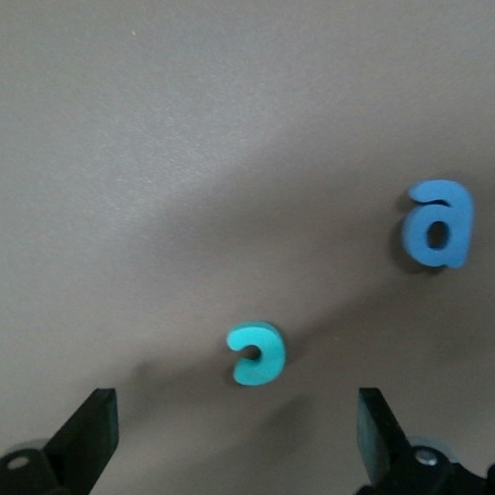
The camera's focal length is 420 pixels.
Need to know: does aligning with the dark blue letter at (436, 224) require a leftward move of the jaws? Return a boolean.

false

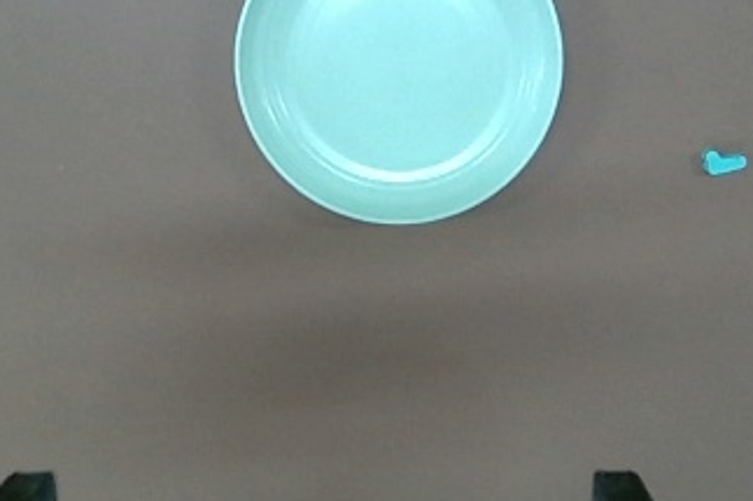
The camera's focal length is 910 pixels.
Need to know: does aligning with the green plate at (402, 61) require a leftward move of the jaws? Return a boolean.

false

